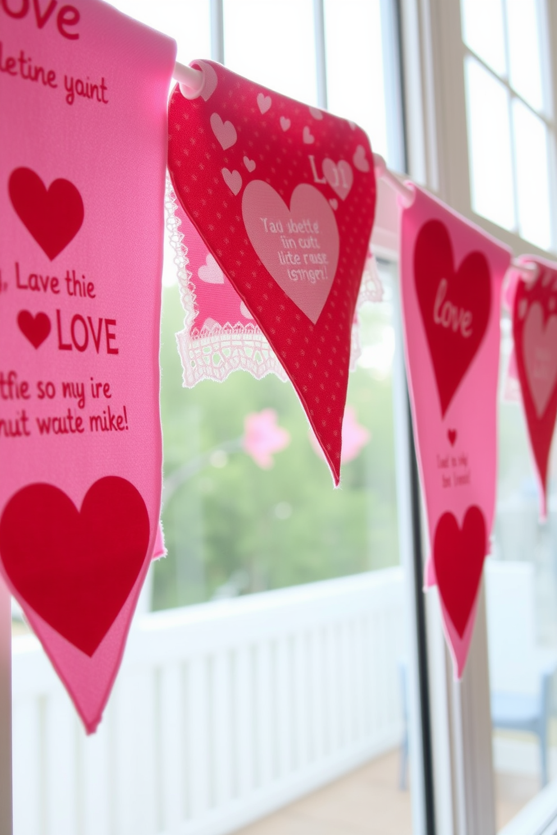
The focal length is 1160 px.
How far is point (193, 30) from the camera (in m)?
0.691
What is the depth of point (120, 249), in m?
0.523
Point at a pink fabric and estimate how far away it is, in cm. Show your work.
Position in the image: (453, 394)
Opposite edges: (437, 200), (460, 675)
Span in the image = sqrt((460 - 437)^2 + (675 - 200)^2) = 476 px
Physical span: about 30.0 cm
Depth = focal length * physical span / span in the image = 1160 * 30.0 / 476 = 73.1 cm
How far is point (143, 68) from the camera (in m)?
0.535
